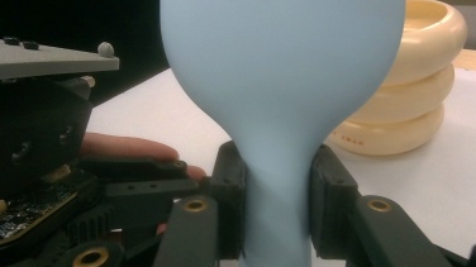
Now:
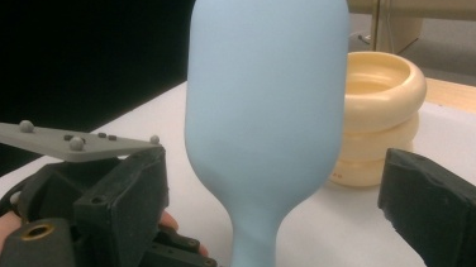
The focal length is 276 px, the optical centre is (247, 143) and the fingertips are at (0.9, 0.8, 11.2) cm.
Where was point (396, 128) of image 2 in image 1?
[430, 79]
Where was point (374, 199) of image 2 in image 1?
[401, 169]
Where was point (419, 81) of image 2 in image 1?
[459, 21]
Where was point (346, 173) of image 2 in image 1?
[367, 140]
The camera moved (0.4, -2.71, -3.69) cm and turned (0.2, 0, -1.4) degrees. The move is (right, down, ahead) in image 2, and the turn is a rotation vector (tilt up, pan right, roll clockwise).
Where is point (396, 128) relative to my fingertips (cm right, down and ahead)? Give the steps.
Same point in image 1: (430, 79)
Lens distortion: small
With the camera's turn undone = (430, 79) rotated by (-0.2, 0, 1.4) degrees = (431, 84)
Disparity in y = 84 − 128 = -44 px
Pixels from centre = 84 − 143 = -59 px
Depth = (focal length × move down − pixels from centre × move ahead) / disparity = (276 × (-2.71) − (-59) × (-3.69)) / (-44) = (-747.96 − 217.71) / (-44) = -965.67 / (-44) = 21.9 cm
Right of the camera = (x − centre x) × depth / focal length = (396 − 247) × 21.9 / 276 = 11.8 cm
Down from the camera = (y − centre y) × depth / focal length = (128 − 143) × 21.9 / 276 = -1.2 cm
From the fingertips = (right, down, depth) − fingertips = (11.8, -1.2, 21.9) − (0.9, 0.8, 11.2) = (10.9, -2.0, 10.7) cm
Between the fingers? no
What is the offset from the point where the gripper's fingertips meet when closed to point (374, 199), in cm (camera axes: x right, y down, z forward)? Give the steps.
Same point in image 1: (401, 169)
Lens distortion: small
With the camera's turn undone = (401, 169) rotated by (-0.2, 0, 1.4) degrees = (400, 174)
Disparity in x = 400 − 374 = 26 px
Pixels from centre = 400 − 247 = 153 px
Depth = (focal length × move right − pixels from centre × move ahead) / disparity = (276 × 0.4 − 153 × (-3.69)) / 26 = (110.4 − (-564.57)) / 26 = 674.97 / 26 = 26.0 cm
Right of the camera = (x − centre x) × depth / focal length = (374 − 247) × 26.0 / 276 = 12.0 cm
Down from the camera = (y − centre y) × depth / focal length = (199 − 143) × 26.0 / 276 = 5.3 cm
From the fingertips = (right, down, depth) − fingertips = (12.0, 5.3, 26.0) − (0.9, 0.8, 11.2) = (11.1, 4.5, 14.8) cm
Between the fingers? no
